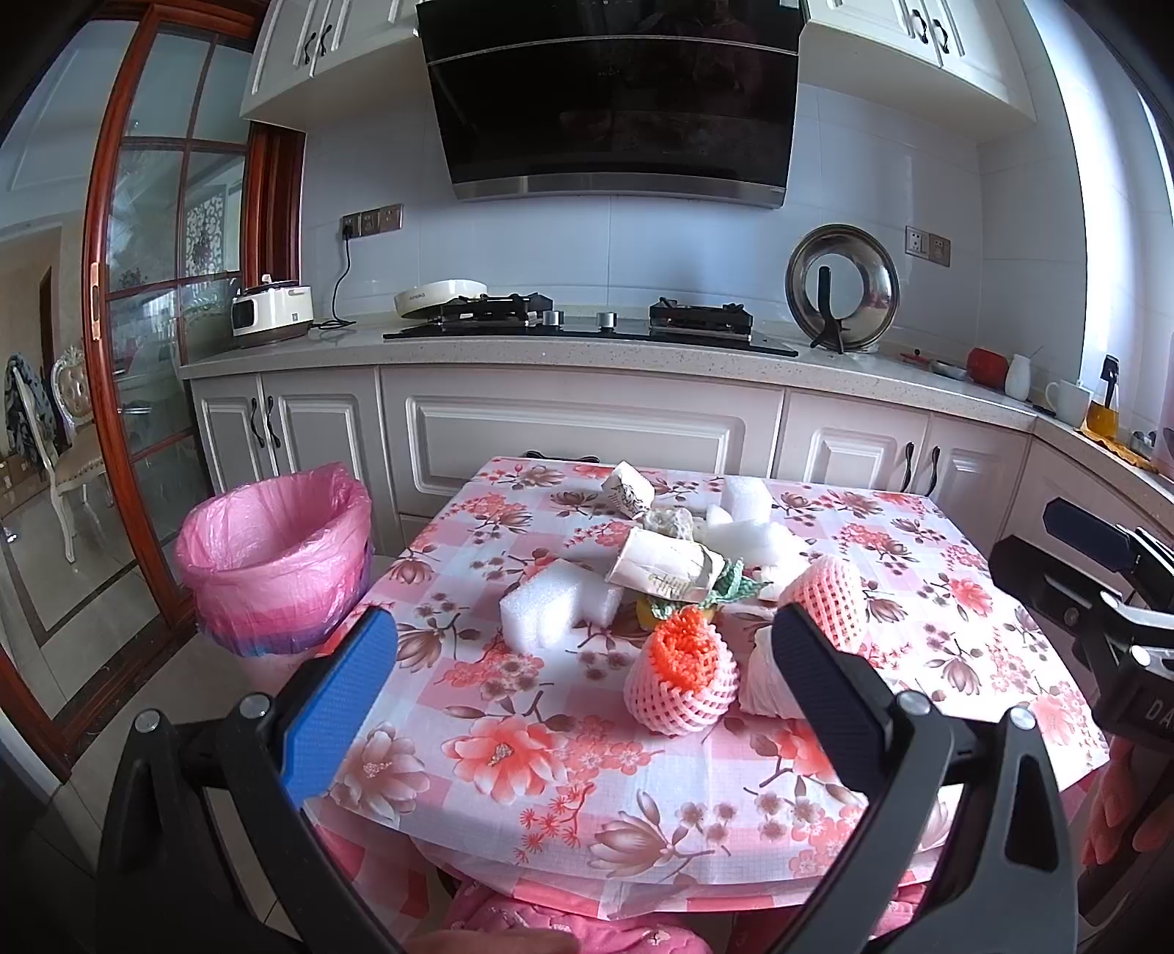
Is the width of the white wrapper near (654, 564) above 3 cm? Yep.
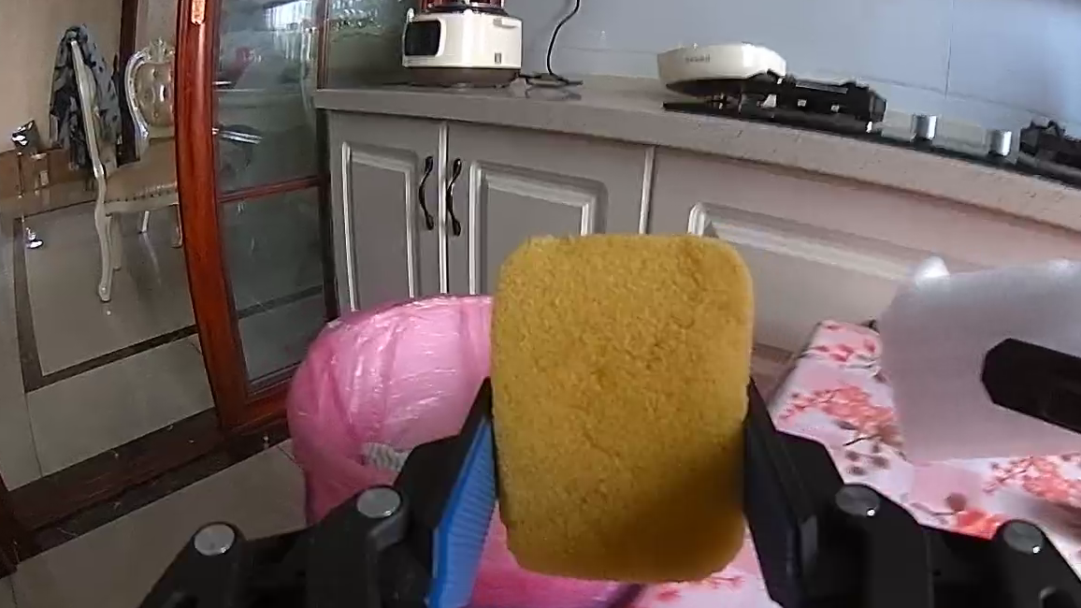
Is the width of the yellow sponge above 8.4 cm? Nope.
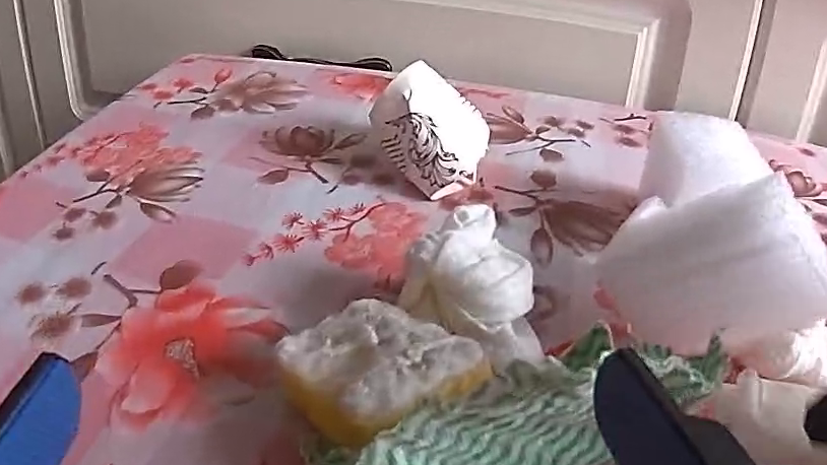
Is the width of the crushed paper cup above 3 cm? Yep.
